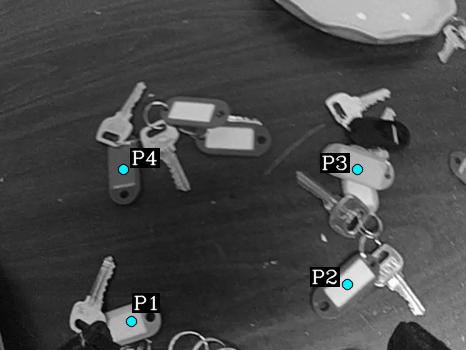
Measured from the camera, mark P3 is 21.6 centimetres away.
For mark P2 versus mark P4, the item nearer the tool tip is mark P2.
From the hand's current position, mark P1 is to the left.
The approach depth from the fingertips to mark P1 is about 6.3 centimetres.
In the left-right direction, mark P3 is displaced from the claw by 6.5 centimetres to the right.
